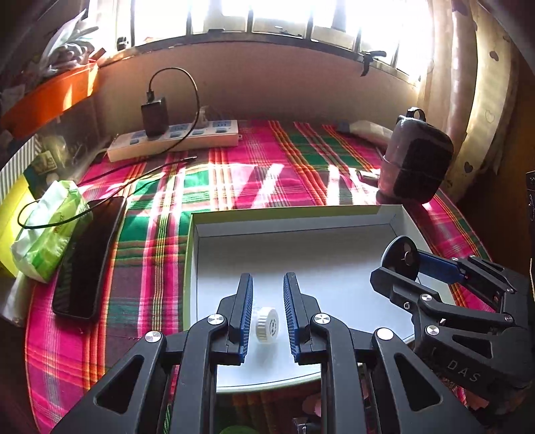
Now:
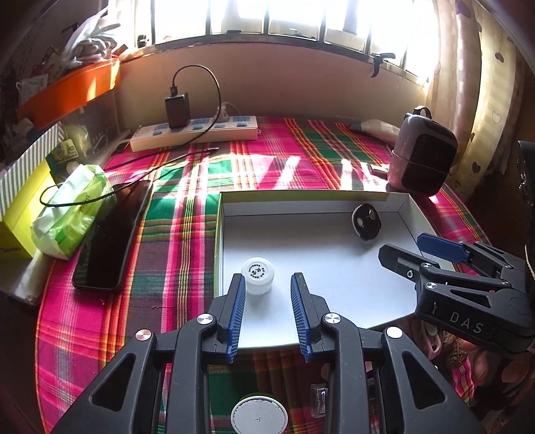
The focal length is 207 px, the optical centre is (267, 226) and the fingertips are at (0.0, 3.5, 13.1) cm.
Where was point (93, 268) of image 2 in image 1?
[74, 290]
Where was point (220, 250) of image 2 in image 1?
[192, 277]
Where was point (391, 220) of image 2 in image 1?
[382, 233]
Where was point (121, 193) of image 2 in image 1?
[96, 210]
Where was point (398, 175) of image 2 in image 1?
[389, 182]
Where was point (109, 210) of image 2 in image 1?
[84, 229]
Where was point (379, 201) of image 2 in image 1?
[370, 214]
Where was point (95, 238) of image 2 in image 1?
[71, 261]
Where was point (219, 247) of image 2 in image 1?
[190, 275]
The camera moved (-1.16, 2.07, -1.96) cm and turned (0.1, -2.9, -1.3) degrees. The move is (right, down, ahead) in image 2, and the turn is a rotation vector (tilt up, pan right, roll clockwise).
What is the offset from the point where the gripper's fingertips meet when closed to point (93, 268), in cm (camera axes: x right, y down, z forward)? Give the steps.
In image 1: (74, 290)
Lens distortion: too large to triangulate
Estimated depth ~ 15.6 cm
Right of the camera ~ -18.2 cm
Down from the camera ~ 4.4 cm
Offset = (right, down, depth) - fingertips = (-18.2, 4.4, 15.6) - (0.0, 3.5, 13.1) = (-18.2, 0.9, 2.5) cm
Between the fingers? no
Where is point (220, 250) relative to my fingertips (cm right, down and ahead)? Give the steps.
In image 1: (192, 277)
Lens distortion: too large to triangulate
Estimated depth ~ 17.2 cm
Right of the camera = (x - centre x) * depth / focal length = (220 - 267) * 17.2 / 207 = -3.9 cm
Down from the camera = (y - centre y) * depth / focal length = (250 - 226) * 17.2 / 207 = 2.0 cm
Offset = (right, down, depth) - fingertips = (-3.9, 2.0, 17.2) - (0.0, 3.5, 13.1) = (-3.9, -1.5, 4.1) cm
Between the fingers? no
